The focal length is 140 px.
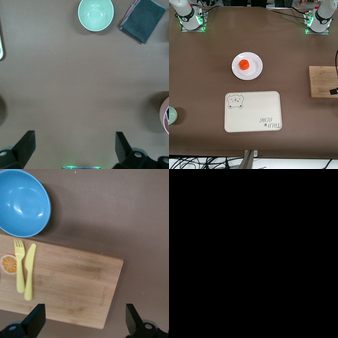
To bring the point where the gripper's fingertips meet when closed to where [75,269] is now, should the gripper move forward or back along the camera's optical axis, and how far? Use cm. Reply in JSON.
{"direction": "forward", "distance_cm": 20.5}

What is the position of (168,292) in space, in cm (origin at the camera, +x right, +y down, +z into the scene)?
(24.8, 11.4, 38.0)

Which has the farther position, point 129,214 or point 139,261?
point 139,261

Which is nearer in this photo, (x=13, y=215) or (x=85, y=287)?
(x=13, y=215)

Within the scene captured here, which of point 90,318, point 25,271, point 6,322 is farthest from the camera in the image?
point 6,322

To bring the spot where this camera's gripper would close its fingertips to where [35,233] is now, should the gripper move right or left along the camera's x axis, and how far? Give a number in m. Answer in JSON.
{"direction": "left", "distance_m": 0.111}

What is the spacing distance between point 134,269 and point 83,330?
26.7 centimetres

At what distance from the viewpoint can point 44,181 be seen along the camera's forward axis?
1.066 feet

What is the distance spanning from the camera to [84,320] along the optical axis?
41.9 centimetres

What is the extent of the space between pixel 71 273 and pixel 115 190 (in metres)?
0.237

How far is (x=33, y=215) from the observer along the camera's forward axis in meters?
0.337

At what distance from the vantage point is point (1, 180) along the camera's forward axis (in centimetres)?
29.3

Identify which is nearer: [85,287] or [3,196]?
[3,196]

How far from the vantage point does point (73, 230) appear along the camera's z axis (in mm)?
353

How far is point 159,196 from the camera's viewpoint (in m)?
0.310

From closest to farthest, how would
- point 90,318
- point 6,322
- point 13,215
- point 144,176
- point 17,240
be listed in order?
1. point 144,176
2. point 13,215
3. point 17,240
4. point 90,318
5. point 6,322

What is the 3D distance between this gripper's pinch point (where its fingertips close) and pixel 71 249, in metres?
0.208

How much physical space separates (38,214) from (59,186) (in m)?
0.082

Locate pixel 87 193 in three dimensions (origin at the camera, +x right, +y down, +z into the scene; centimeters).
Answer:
(0.7, -14.2, 32.3)

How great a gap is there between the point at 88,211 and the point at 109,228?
0.215 feet

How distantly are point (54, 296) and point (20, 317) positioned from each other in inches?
5.99

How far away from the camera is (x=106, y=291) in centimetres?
38.2

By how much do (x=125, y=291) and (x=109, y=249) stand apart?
137mm

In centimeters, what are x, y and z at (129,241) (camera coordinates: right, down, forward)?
(11.8, -3.2, 34.7)

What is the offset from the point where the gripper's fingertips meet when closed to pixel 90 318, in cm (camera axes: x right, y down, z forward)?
(1.6, 13.7, 25.1)

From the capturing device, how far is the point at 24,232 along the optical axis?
1.069 feet

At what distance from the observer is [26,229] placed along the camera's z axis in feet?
1.091
